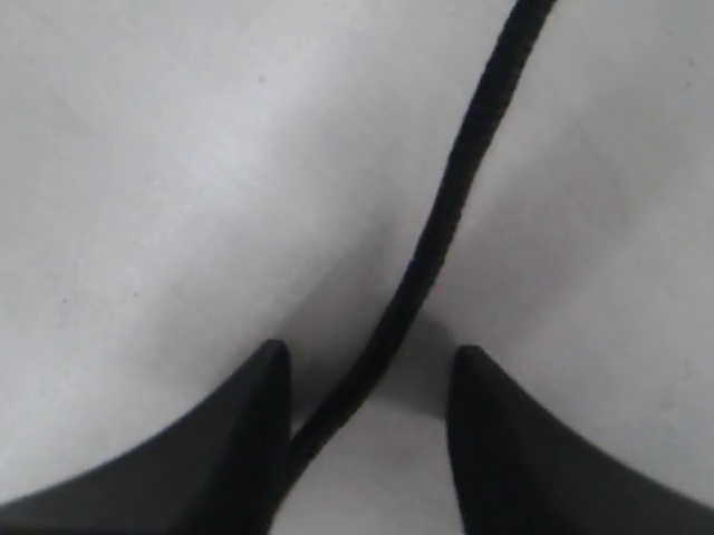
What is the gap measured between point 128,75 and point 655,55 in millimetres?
109

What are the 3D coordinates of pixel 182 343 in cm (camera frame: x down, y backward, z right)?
(2.3, -12.8, -4.0)

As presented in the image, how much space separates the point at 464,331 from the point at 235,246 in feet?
0.180

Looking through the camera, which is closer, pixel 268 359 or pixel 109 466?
pixel 109 466

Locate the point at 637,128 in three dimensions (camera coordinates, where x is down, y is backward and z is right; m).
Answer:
(-0.024, -0.115, 0.059)

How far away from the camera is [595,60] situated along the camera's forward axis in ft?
0.372

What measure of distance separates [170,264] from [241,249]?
0.66 inches

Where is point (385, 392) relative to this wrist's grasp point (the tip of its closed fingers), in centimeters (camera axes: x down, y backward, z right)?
(0.0, -0.8, 0.5)

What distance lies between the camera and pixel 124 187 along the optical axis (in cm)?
12.2

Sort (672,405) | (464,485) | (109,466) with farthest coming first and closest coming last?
(672,405) → (464,485) → (109,466)

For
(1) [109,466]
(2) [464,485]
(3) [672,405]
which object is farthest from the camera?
(3) [672,405]

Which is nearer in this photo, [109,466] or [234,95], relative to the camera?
[109,466]

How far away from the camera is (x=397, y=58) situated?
0.115 meters

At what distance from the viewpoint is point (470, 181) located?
11.7 centimetres

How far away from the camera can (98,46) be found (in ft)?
0.383

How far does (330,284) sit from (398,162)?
0.031 meters

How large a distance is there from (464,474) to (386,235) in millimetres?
50

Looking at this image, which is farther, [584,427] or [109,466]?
[584,427]

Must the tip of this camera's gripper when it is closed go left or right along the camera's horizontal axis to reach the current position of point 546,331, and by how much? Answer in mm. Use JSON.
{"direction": "right", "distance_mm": 41}

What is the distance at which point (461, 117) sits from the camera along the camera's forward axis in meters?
0.116

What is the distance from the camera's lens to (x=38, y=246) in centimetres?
12.5

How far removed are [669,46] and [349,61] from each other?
6.5 centimetres

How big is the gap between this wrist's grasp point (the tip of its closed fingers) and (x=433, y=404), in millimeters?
18

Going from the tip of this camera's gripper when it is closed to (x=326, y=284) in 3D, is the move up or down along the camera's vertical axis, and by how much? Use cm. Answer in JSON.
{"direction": "up", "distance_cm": 2.5}

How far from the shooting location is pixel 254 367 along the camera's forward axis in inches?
4.01

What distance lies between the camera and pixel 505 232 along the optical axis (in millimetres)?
120

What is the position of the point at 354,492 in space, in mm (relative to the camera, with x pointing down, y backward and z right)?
(59, -132, 0)
